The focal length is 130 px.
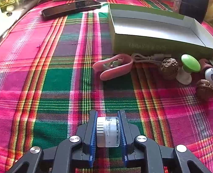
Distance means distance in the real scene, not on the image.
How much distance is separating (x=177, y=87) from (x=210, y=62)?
94 millimetres

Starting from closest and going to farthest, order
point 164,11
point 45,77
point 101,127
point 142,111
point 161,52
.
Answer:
point 101,127, point 142,111, point 45,77, point 161,52, point 164,11

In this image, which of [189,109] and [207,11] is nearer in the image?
[189,109]

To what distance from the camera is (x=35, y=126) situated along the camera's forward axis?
4.62 inches

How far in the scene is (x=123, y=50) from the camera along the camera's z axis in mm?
179

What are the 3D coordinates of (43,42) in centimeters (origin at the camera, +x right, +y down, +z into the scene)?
(-11.5, -7.9, 20.5)

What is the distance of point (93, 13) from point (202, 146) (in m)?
0.340

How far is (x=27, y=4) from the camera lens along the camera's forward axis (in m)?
0.376

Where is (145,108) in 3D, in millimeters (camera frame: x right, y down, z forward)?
(43, 25, 139)

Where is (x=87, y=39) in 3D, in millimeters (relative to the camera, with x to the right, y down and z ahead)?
(-32, -81, 213)

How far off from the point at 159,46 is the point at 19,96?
20.4 centimetres

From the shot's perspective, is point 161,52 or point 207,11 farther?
point 207,11

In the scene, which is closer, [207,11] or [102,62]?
[102,62]

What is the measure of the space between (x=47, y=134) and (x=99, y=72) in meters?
0.098

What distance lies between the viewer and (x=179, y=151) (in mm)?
62

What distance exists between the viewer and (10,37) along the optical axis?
0.722 feet

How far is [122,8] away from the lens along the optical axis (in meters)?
0.254

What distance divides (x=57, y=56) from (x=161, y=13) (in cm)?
25.7

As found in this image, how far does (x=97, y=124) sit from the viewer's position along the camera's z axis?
0.099 metres

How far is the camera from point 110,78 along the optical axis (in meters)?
0.154

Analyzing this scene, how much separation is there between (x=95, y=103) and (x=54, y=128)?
0.052 m

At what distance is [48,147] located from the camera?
107 mm

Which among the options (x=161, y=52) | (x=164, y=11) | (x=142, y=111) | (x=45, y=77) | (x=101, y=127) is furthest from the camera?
(x=164, y=11)
